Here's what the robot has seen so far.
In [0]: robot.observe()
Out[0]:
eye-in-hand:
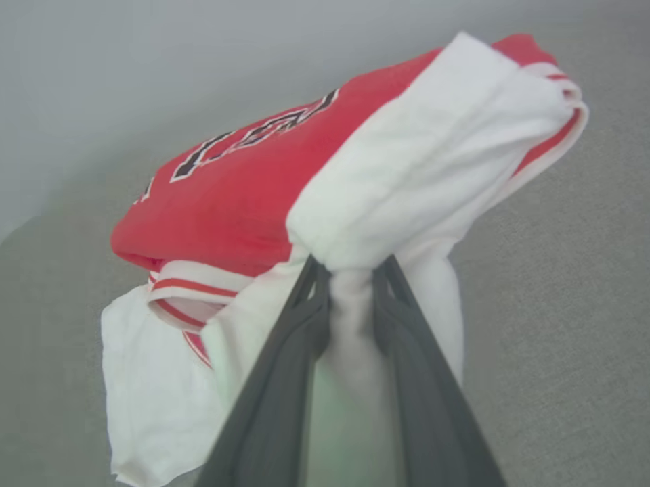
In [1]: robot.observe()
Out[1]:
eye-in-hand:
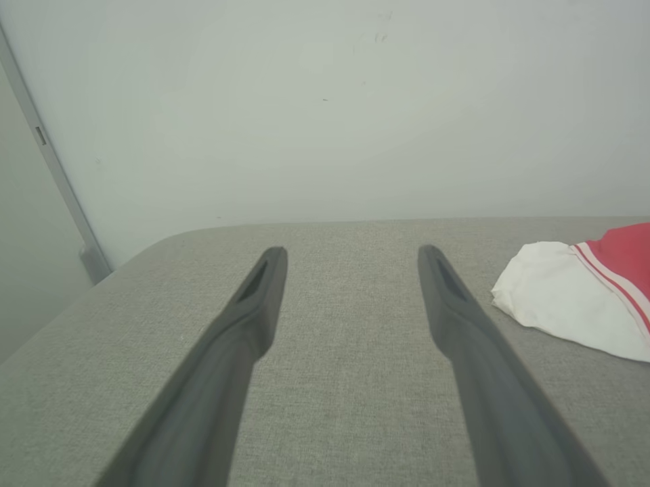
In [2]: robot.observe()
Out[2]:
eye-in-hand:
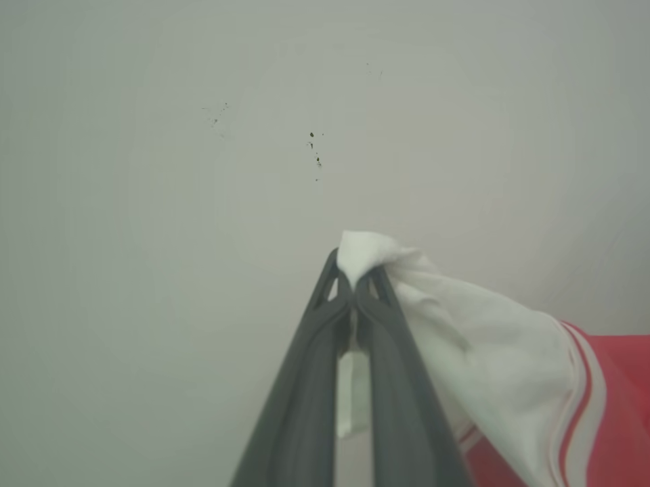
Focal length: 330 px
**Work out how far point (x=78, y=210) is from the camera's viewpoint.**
33.5 cm

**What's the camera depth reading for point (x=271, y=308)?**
36.2 cm

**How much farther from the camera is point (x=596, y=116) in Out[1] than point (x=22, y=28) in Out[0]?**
17.7 cm

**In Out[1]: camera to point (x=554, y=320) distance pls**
25.3 cm

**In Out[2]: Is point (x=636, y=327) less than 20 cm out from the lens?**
No

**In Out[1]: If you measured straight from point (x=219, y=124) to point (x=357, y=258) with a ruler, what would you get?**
44.6 cm

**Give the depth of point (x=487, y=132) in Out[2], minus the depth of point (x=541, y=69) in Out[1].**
-14.9 cm

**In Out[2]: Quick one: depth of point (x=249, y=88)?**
33.0 cm

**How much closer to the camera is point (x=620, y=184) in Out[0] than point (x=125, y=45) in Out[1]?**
38.2 cm

